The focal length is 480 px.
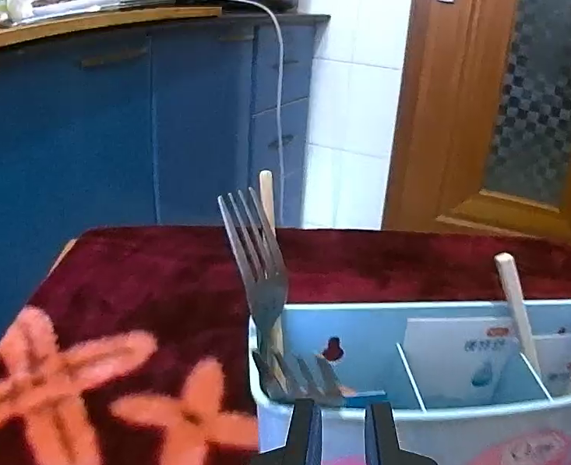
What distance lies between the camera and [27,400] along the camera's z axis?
0.27 meters

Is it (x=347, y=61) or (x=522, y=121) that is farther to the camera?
(x=347, y=61)

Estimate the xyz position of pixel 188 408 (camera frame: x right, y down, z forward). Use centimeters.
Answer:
(-6.0, 10.4, 27.3)

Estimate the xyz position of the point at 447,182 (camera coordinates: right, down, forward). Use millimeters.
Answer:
(484, -156, 1394)

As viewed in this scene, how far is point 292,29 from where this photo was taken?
4.232 feet

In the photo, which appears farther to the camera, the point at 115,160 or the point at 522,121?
the point at 522,121

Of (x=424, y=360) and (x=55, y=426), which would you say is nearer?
(x=424, y=360)

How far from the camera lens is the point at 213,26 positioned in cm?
95.7

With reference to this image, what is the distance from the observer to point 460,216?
4.649 ft

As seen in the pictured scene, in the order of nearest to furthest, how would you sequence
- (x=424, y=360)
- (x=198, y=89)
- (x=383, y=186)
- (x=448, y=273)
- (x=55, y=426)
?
1. (x=424, y=360)
2. (x=55, y=426)
3. (x=448, y=273)
4. (x=198, y=89)
5. (x=383, y=186)

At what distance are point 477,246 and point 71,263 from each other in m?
0.40

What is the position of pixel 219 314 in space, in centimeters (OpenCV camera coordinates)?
(-5.0, 6.0, 35.7)

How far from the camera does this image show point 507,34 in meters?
1.15

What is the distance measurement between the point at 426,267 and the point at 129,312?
263 millimetres

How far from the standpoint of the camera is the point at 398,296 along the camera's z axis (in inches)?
15.23

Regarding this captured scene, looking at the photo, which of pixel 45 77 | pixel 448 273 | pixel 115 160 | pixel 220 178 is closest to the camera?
pixel 448 273

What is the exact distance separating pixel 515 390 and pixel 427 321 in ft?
0.20

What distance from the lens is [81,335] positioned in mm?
325

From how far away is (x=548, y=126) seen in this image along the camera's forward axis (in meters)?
1.22

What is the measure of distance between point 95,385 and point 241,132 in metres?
0.98

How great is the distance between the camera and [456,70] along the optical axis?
1.24 m

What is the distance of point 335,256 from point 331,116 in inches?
46.84

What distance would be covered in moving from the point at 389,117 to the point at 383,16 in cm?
32.5
